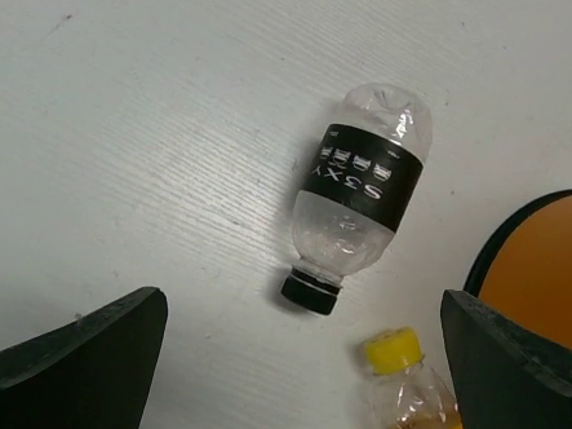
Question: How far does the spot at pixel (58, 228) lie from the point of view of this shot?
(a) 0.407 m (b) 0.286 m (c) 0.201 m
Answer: b

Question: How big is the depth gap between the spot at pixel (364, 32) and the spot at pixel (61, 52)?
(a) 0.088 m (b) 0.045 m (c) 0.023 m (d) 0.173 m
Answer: b

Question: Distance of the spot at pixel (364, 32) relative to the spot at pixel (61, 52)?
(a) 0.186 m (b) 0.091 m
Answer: a

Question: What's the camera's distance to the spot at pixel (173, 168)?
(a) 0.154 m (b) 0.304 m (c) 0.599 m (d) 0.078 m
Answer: b

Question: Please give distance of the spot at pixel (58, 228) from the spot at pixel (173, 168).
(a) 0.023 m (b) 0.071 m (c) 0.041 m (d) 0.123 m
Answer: b

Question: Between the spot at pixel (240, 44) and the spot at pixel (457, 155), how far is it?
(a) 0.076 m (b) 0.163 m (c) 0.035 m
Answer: b

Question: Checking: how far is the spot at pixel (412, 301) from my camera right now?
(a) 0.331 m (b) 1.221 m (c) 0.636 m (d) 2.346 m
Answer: a

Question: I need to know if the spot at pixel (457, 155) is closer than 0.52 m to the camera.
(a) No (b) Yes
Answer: b

